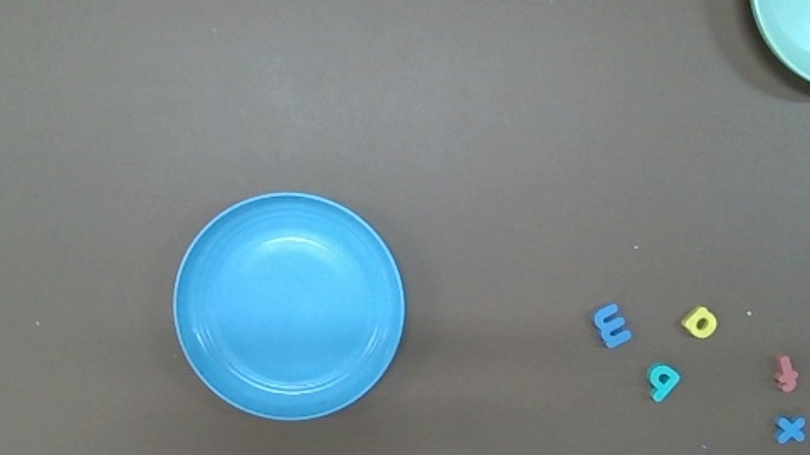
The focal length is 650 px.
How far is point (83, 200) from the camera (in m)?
0.574
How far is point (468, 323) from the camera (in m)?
0.585
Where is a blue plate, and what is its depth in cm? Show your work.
Location: (291, 308)
Endpoints: (173, 307), (405, 307)
Span in pixels = 405 - 173 = 232 px
Actual span ≈ 20.0 cm
Depth = focal length * actual span / span in pixels = 650 * 20.0 / 232 = 56.0 cm
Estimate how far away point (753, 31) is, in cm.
55.4
